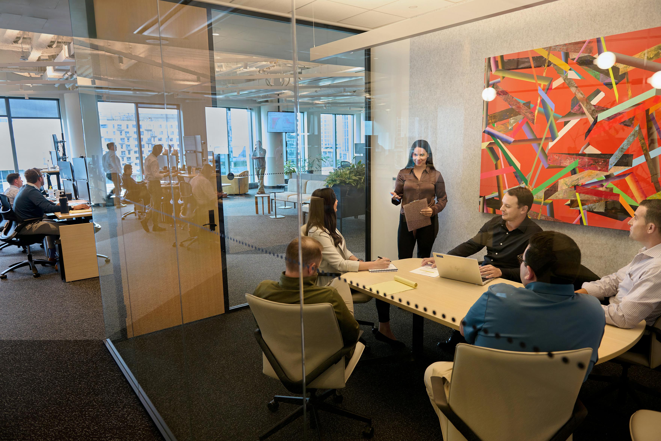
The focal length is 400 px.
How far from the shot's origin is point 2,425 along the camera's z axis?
2.54 metres

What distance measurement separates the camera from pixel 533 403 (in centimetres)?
142

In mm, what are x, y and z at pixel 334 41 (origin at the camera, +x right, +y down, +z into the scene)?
(39, -1894, 4223)

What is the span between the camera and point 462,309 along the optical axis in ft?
7.02

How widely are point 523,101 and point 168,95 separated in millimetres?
2989

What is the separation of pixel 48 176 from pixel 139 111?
24.3 ft

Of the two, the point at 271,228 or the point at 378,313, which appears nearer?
the point at 271,228

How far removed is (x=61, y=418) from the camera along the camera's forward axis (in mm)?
2594

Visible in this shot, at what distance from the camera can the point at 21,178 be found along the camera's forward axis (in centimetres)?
1084

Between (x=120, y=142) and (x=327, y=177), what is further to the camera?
(x=327, y=177)

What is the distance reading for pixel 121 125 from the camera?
251 centimetres

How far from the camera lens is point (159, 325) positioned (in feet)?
7.85

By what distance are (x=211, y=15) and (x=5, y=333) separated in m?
4.06

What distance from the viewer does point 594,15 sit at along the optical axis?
3035 millimetres

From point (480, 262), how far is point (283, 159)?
6.34ft

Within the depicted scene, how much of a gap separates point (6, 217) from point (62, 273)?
1.22 meters

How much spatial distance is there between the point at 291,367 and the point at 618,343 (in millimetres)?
1487

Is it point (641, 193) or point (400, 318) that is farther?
point (400, 318)

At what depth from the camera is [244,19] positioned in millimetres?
1595

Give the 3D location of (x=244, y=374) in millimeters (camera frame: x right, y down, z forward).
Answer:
(-364, 655, 1704)

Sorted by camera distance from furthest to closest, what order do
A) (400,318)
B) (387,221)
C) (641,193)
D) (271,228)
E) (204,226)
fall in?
1. (387,221)
2. (400,318)
3. (641,193)
4. (204,226)
5. (271,228)

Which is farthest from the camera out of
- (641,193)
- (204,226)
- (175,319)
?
(641,193)

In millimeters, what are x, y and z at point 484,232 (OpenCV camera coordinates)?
(1202, 97, 3127)
